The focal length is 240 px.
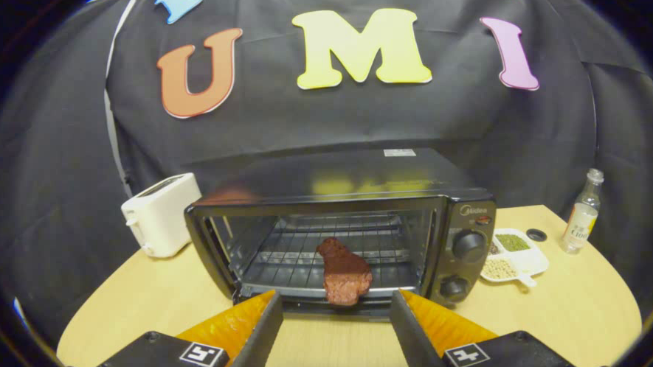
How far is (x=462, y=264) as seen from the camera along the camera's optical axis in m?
0.208

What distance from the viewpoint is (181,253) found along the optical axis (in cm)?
45.5

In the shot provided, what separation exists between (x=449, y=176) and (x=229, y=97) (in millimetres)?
605

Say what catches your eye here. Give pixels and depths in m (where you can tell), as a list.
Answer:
- small black cap (536,233): 0.347 m
- white toaster (160,216): 0.423 m
- clear bottle (584,216)
- white divided dish (518,261): 0.282 m
- wire rack (303,257)
- black toaster oven (377,184): 0.246 m

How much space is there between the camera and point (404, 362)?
0.600 feet

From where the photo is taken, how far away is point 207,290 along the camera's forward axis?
1.110 feet

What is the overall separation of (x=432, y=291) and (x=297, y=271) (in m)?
0.190

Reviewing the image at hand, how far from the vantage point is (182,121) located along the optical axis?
61.3cm

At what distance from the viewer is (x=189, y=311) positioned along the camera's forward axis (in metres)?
0.285

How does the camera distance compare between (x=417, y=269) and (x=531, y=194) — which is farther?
(x=531, y=194)

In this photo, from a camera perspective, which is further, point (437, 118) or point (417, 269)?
point (437, 118)

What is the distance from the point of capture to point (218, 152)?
63.2 cm

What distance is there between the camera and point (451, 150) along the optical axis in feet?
1.888

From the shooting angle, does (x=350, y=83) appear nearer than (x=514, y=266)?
No

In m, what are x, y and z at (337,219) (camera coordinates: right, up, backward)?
(0.022, -0.082, -0.470)

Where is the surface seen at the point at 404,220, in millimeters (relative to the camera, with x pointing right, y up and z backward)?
(129, -69, -374)

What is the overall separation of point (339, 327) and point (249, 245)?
0.191m

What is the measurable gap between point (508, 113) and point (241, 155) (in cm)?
78.3
